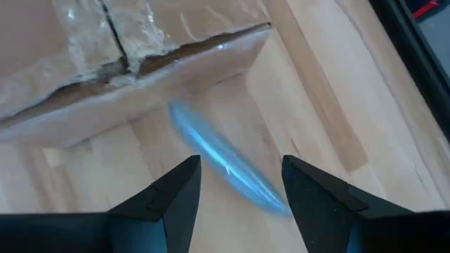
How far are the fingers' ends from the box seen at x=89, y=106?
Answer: 12.4 centimeters
